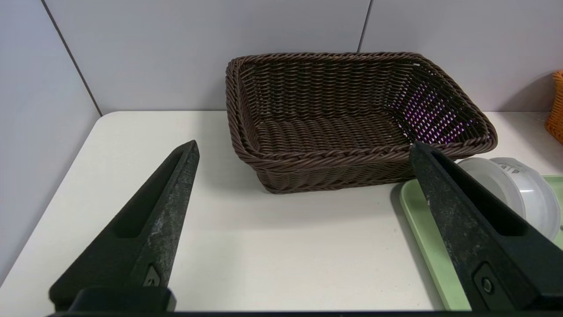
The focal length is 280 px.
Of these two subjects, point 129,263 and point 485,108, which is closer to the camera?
point 129,263

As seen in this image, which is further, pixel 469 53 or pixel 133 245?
pixel 469 53

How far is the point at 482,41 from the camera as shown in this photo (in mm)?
422

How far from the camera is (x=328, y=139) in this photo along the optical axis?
427mm

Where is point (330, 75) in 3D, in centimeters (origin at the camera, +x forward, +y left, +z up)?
(42.1, -7.8, 12.1)

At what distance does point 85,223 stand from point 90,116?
0.192 meters

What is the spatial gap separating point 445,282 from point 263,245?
19.3 cm

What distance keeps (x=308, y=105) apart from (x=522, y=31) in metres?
0.330

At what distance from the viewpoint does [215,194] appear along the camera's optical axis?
0.360 meters

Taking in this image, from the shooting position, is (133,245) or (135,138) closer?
(133,245)

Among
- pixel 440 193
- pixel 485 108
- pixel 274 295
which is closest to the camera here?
pixel 440 193

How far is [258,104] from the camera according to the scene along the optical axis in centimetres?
42.8

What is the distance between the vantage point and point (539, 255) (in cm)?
6.7

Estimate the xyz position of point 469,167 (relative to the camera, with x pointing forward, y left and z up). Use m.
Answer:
(0.303, -0.206, -0.012)

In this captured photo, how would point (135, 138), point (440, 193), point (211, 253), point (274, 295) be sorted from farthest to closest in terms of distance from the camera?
point (135, 138)
point (211, 253)
point (274, 295)
point (440, 193)

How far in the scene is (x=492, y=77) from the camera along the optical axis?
0.469 m

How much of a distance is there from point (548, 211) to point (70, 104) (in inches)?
22.16

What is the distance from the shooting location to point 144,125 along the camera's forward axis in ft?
1.455

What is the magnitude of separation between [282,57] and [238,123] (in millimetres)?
146

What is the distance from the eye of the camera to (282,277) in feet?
0.963

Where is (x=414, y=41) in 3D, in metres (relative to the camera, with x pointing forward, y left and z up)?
(0.415, -0.201, 0.170)

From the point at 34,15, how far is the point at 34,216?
23.2 centimetres

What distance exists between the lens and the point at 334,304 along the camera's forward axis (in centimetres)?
27.8
